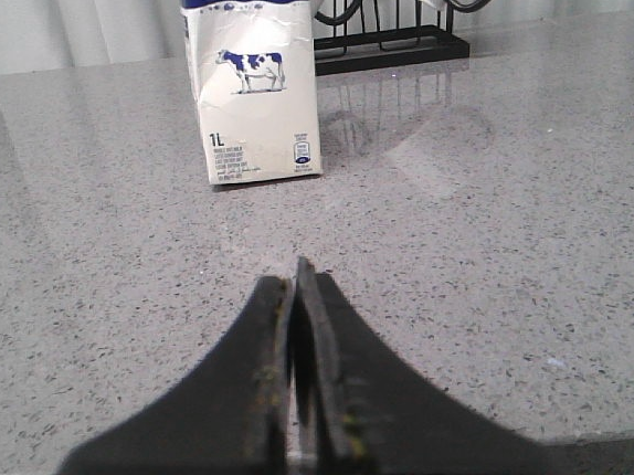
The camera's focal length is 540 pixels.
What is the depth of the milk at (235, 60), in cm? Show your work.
Actual size ≈ 7.3 cm
Edge pixels: (188, 65), (313, 53)
Apparent size = √((313 - 188)² + (65 - 53)²) = 126 px
Distance = focal length · actual size / apparent size = 540 · 7.3 / 126 = 31.3 cm
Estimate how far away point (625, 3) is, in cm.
71.5
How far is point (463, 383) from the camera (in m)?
0.19
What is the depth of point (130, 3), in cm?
71.8
